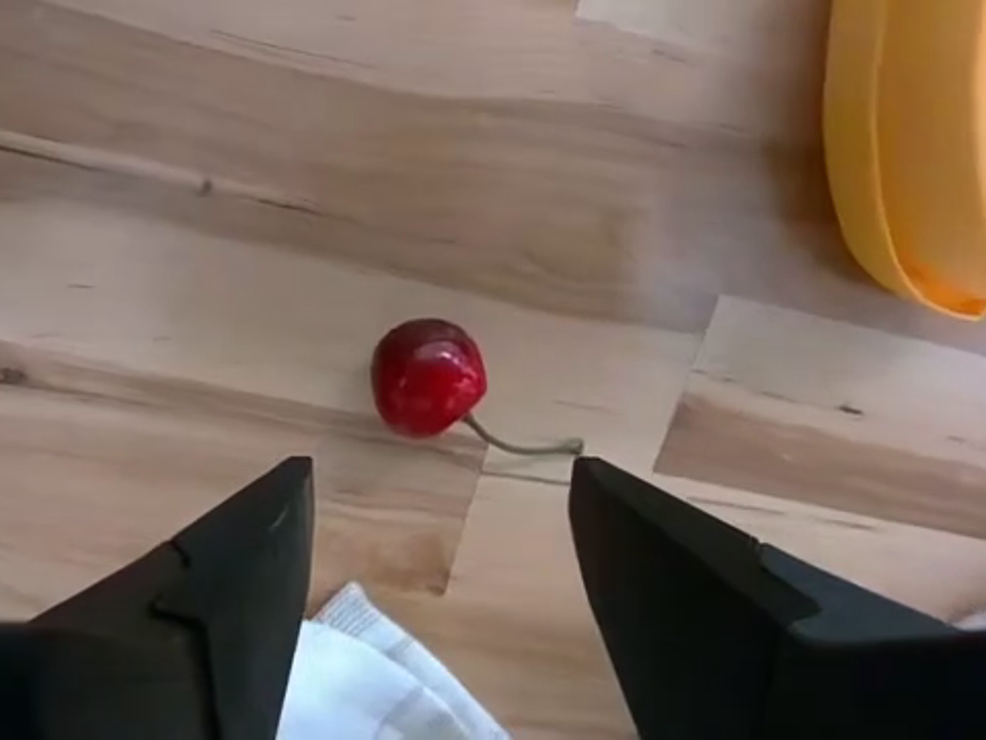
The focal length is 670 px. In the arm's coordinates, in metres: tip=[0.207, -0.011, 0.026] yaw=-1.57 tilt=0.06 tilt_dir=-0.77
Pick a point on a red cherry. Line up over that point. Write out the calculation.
Red cherry: pixel (430, 375)
Going straight down, the gripper lands at: (438, 425)
Error right in the image ≈ -0.002 m
Error up in the image ≈ 0.011 m
Image right, in the arm's axes = (cos(yaw), sin(yaw)) = (cos(-1.57), sin(-1.57)) = (0.001, -1.000)
Image up, in the arm's axes = (-sin(yaw), cos(yaw)) = (1.000, 0.001)
Move = error right · image right + error up · image up = -0.002 · (0.001, -1.000) + 0.011 · (1.000, 0.001) = (0.011, 0.002) m
Target = tip + move = (0.207, -0.011) + (0.011, 0.002) = (0.218, -0.009) m
Distance to move = √(0.011² + 0.002²) = 0.011 m
Lined up to begin with (within 0.02 m)? 0.011 < 0.02, so yes
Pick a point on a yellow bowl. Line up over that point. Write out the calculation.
Yellow bowl: pixel (935, 144)
Going straight down, the gripper lands at: (438, 425)
Error right in the image ≈ 0.081 m
Error up in the image ≈ 0.055 m
Image right, in the arm's axes = (cos(yaw), sin(yaw)) = (cos(-1.57), sin(-1.57)) = (0.001, -1.000)
Image up, in the arm's axes = (-sin(yaw), cos(yaw)) = (1.000, 0.001)
Move = error right · image right + error up · image up = 0.081 · (0.001, -1.000) + 0.055 · (1.000, 0.001) = (0.055, -0.081) m
Target = tip + move = (0.207, -0.011) + (0.055, -0.081) = (0.262, -0.092) m
Distance to move = √(0.055² + (-0.081)²) = 0.098 m
Lined up to begin with (within 0.02 m)? 0.098 ≥ 0.02, so no
